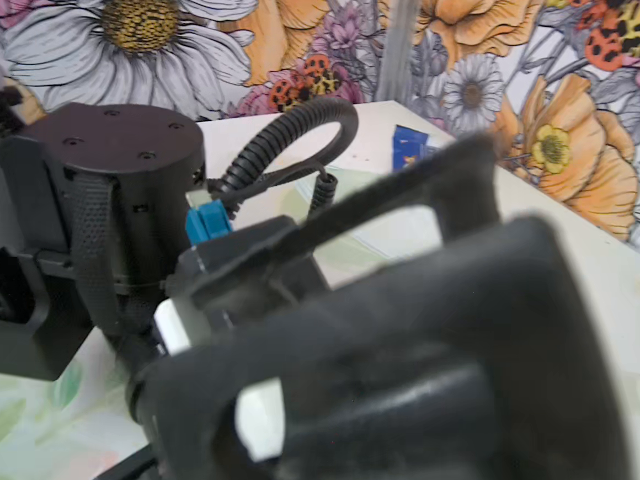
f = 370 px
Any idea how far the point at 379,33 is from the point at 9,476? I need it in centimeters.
My estimate is 73.9 cm.
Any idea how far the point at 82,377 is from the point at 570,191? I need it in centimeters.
My estimate is 57.3 cm.
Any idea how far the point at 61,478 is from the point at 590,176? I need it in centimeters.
My estimate is 58.9 cm.
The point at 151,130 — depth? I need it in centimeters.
Roughly 16.8 cm from the viewpoint.
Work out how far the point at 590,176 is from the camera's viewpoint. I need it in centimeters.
It's roughly 46.1 cm from the lens.
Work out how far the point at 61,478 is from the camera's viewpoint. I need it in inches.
Its depth is about 8.6 in.
